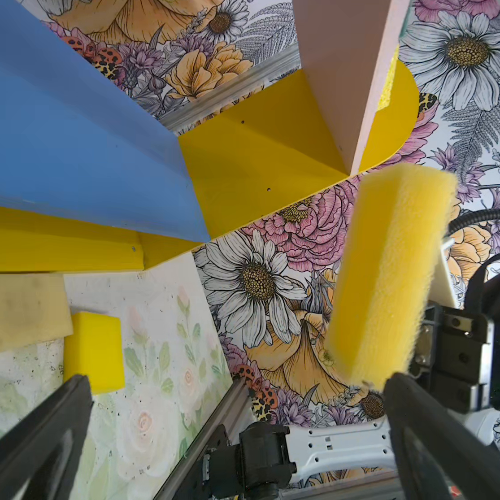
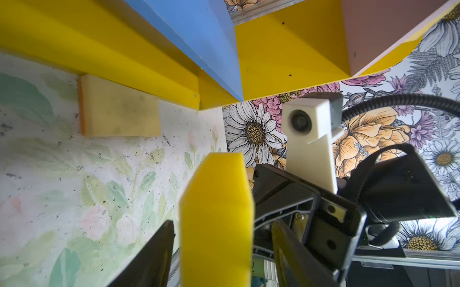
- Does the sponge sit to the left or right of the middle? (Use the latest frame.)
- Left
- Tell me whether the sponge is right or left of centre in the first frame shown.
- Right
